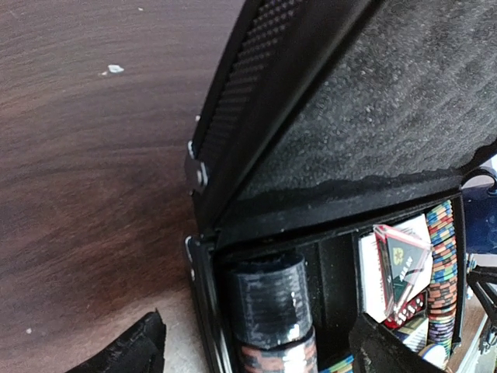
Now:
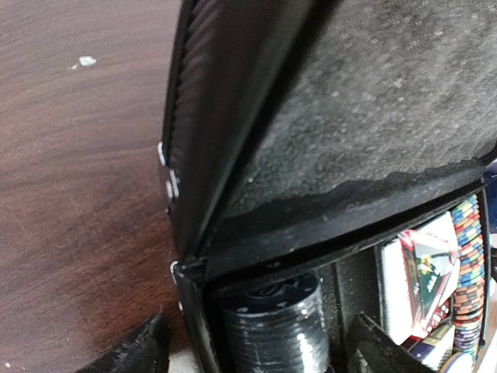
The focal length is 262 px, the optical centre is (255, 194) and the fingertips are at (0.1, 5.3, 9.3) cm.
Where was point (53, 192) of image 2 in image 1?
[84, 179]
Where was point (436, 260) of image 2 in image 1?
[408, 254]
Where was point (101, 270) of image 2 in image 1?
[123, 245]
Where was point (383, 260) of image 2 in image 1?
[359, 249]
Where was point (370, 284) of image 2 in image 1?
[348, 270]
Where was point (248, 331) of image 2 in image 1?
[246, 292]
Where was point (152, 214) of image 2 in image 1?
[168, 201]
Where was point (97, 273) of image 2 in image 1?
[119, 249]
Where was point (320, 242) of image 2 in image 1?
[305, 226]
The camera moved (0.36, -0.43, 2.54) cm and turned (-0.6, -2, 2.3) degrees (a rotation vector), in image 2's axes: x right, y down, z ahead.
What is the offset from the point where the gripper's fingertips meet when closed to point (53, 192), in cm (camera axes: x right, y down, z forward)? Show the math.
Match in image 1: (84, 179)
Lens distortion: too large to triangulate
Depth ≈ 8.4 cm
Right of the camera ≈ -8.1 cm
Down from the camera ≈ -0.1 cm
Offset = (right, down, depth) - fingertips = (-8.1, -0.1, 8.4) - (0.1, 5.3, 9.3) = (-8.2, -5.4, -0.9) cm
Between the fingers? no
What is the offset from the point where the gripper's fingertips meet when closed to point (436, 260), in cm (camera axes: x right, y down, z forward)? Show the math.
Match in image 1: (408, 254)
Lens distortion: too large to triangulate
Depth ≈ 13.1 cm
Right of the camera ≈ 11.1 cm
Down from the camera ≈ 4.1 cm
Offset = (right, down, depth) - fingertips = (11.1, 4.1, 13.1) - (0.1, 5.3, 9.3) = (11.0, -1.2, 3.8) cm
Between the fingers? no
